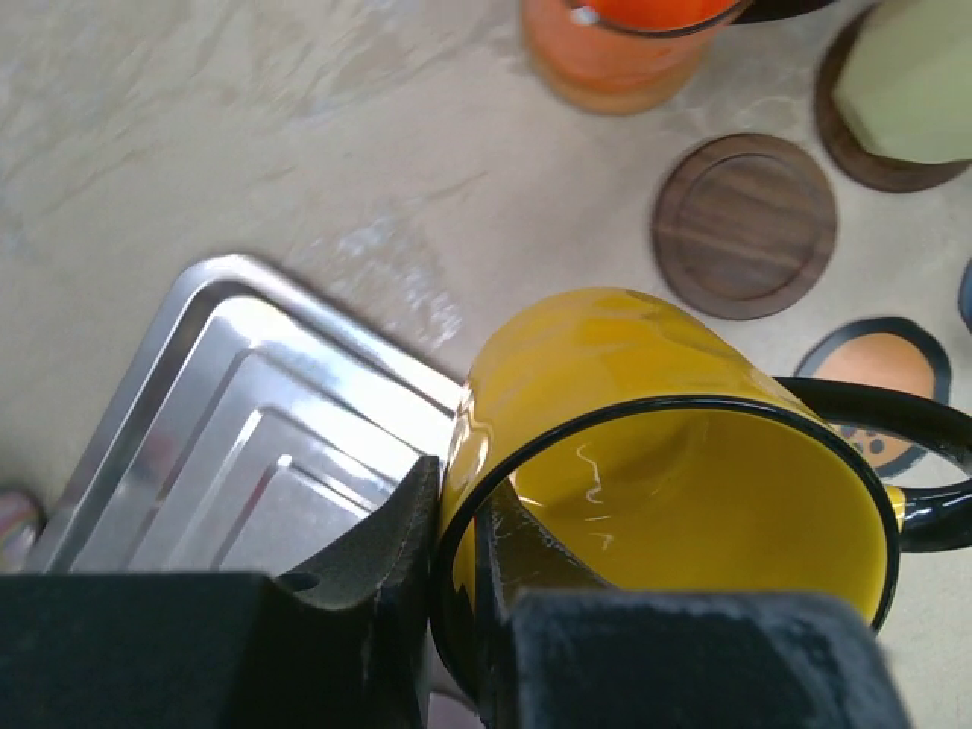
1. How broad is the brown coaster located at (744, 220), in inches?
3.5
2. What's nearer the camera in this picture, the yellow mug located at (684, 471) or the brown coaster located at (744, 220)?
yellow mug
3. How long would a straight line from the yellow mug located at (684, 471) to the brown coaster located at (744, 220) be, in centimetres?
17.3
